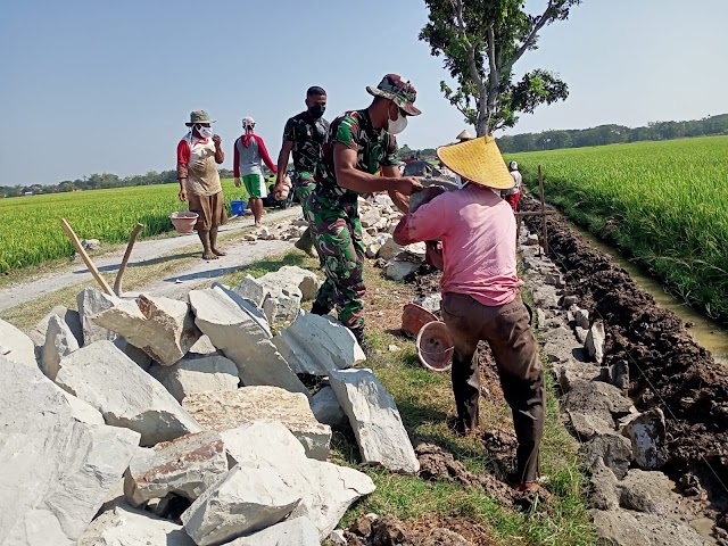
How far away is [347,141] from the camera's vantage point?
387 centimetres

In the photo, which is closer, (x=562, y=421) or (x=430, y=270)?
(x=562, y=421)

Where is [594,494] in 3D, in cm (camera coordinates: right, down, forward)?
(120, 115, 315)

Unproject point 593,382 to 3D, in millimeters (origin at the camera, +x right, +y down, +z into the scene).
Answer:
(1719, 823, 4547)

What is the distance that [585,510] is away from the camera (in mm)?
3008

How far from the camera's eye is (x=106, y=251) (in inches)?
438

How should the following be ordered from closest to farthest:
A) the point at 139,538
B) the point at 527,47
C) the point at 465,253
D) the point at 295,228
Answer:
the point at 139,538, the point at 465,253, the point at 295,228, the point at 527,47

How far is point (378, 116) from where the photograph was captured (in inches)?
157

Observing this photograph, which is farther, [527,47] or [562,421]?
[527,47]

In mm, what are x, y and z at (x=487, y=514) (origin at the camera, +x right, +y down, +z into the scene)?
(570, 1116, 2799)

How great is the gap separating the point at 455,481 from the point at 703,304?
5.02 m

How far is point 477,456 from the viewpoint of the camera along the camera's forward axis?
3404 mm

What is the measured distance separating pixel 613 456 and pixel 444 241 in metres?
1.70

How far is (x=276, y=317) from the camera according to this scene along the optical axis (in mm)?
5070

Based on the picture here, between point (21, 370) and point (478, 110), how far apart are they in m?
23.3

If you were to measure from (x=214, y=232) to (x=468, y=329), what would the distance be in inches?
261

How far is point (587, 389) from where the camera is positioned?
174 inches

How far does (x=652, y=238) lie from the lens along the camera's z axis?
9.33m

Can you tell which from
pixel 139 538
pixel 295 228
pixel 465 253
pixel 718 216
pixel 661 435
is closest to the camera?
pixel 139 538

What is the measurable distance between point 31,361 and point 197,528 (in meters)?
1.94

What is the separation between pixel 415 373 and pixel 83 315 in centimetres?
226

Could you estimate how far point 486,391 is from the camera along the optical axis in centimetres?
427
